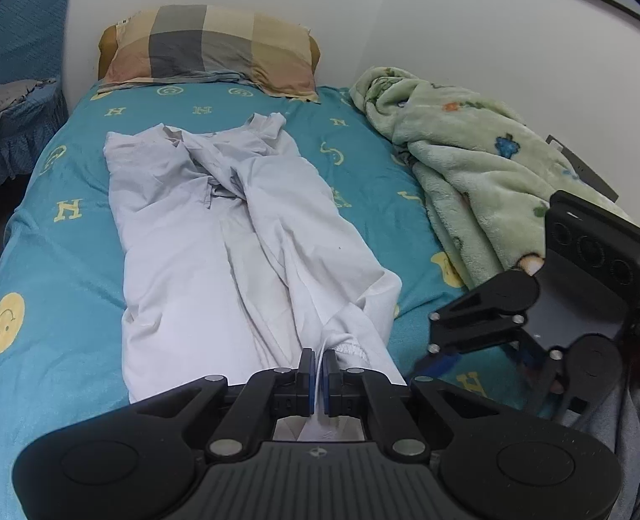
Measure the checked pillow at (208,46) to the white trousers at (240,249), straight line. Answer in millimetres. -> 830
Measure the spot at pixel (239,71) to the teal bed sheet at (56,257), straight line. Answer in millimetres. -> 806
Measure the green fleece blanket at (474,157) to the spot at pixel (163,150), straight line. Answer in millimetres. -> 490
Measure the spot at pixel (352,169) to the spot at pixel (542,135), straight line. Answer in millimetres. -> 584
Measure the spot at pixel (489,128) to the spot at pixel (159,231), straight line. Answer in millimetres. -> 579
How much distance separates the camera from the checked pillow at (208,46), in millimetres? -> 754
The white trousers at (240,249) — depth, in millimetres? -> 309
What is the distance between the camera and the green fleece blanket at (474,157), in millimetres? -> 481
